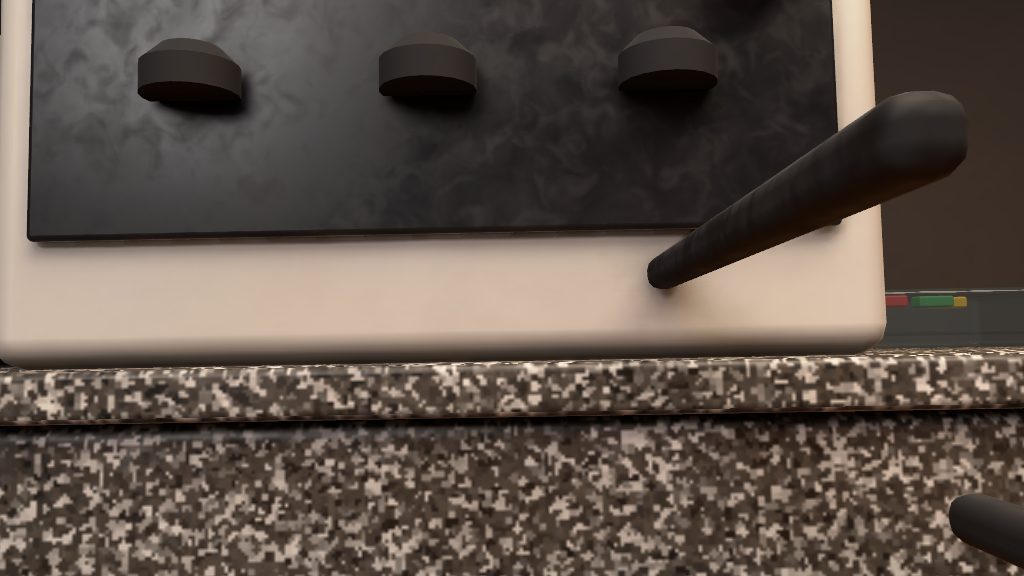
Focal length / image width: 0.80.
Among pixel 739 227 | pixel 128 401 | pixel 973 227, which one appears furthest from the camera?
pixel 973 227

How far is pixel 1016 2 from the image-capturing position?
8.662 feet

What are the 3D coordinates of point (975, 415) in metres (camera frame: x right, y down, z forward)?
(0.428, 0.118, 0.756)

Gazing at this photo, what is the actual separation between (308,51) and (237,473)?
0.399 meters

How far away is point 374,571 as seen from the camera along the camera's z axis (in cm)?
75.0

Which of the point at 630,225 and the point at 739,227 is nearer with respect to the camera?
the point at 739,227

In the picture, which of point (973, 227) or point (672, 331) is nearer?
point (672, 331)

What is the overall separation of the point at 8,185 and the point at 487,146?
460 mm

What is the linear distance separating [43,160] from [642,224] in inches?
22.15

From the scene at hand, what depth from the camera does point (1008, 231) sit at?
2588 mm

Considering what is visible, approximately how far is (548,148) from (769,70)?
218 mm

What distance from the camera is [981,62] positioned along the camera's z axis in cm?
262.8

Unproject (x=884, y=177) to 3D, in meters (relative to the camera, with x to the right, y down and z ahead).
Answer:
(0.123, -0.037, 0.271)

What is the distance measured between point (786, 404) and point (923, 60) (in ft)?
7.660

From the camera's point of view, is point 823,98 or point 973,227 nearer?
point 823,98

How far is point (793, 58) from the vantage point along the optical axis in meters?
0.763

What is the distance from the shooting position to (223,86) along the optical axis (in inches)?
28.95

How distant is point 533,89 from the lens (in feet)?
2.510

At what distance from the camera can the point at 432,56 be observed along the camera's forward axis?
2.336ft

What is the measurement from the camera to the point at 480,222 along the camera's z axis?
757 mm

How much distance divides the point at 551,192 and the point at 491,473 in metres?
0.265

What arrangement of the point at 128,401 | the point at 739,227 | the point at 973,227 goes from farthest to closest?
the point at 973,227 > the point at 128,401 > the point at 739,227

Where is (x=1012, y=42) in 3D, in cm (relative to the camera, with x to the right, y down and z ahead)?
(160.7, -78.8, 263.1)
